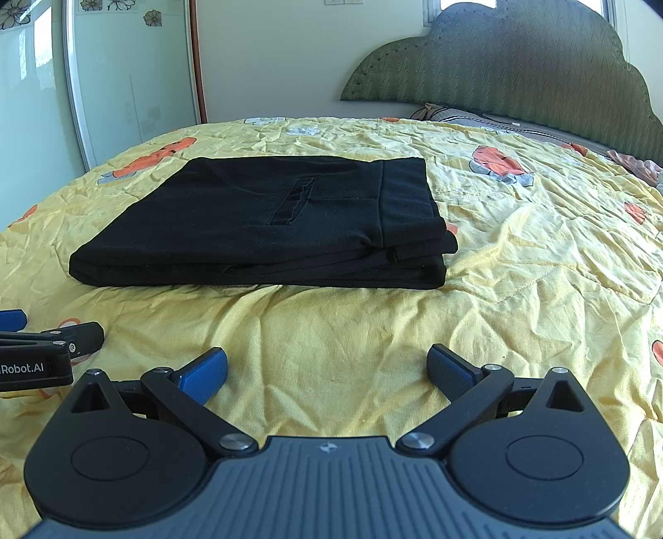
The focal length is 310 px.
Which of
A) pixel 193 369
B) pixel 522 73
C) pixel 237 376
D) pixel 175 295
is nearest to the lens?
pixel 193 369

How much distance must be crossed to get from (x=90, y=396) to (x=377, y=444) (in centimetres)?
7.7

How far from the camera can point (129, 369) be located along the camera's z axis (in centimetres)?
13.8

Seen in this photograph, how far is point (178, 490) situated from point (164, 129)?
1.48 meters

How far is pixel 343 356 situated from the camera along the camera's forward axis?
149mm

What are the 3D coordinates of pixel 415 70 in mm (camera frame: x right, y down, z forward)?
(392, -927, 1120)

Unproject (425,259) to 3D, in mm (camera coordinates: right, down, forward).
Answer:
(61, -11, 189)

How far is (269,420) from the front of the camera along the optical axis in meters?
0.12

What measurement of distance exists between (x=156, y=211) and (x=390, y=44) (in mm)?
1349

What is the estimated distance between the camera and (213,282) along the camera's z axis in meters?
0.18

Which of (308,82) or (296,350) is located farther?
(308,82)

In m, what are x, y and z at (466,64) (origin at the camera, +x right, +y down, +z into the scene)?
(0.623, -0.957, 1.048)

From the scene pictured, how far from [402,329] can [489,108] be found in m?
1.47

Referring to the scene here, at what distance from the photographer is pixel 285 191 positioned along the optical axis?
0.26m

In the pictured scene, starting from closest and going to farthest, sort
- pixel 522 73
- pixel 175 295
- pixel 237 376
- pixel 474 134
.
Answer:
pixel 237 376
pixel 175 295
pixel 474 134
pixel 522 73

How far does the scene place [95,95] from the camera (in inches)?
27.63

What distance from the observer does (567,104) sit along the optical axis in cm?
100.7

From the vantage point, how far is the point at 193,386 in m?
0.10

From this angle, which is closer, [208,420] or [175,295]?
[208,420]

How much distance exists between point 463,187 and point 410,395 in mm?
270

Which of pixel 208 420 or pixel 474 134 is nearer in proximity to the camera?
pixel 208 420

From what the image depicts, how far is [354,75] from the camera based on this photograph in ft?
3.90

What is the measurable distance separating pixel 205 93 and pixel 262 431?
1.73 metres
